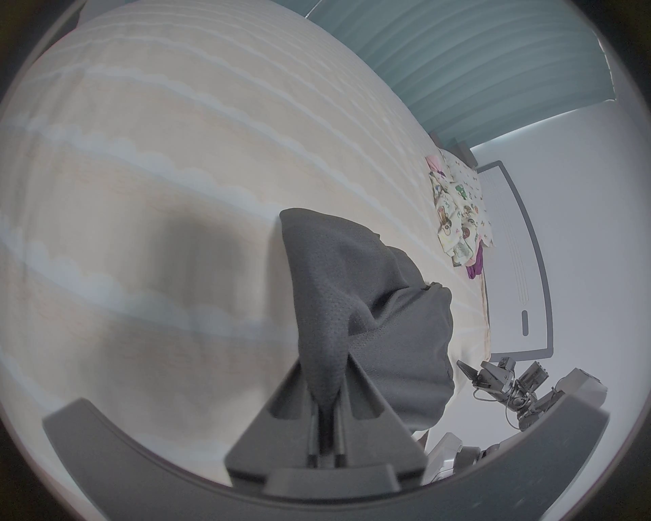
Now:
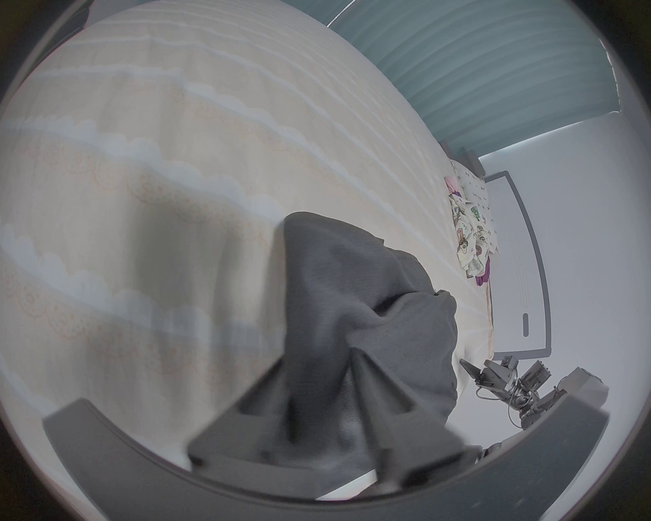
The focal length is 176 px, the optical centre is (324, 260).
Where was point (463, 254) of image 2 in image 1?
[446, 235]
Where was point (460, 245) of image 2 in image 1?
[441, 225]
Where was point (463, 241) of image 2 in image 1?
[445, 221]
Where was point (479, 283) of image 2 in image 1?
[471, 275]
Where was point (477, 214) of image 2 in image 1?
[464, 193]
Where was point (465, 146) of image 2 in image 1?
[456, 137]
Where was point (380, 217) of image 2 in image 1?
[263, 149]
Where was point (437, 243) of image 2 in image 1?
[400, 212]
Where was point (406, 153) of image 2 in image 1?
[357, 111]
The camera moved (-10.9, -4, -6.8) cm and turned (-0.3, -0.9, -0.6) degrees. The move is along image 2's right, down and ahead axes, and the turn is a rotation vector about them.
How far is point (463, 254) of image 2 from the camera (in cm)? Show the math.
In image 1: (446, 235)
Lens distortion: too large to triangulate
Depth by eye ≈ 43.9 cm
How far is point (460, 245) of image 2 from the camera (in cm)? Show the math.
In image 1: (441, 225)
Lens distortion: too large to triangulate
Depth by eye ≈ 45.3 cm
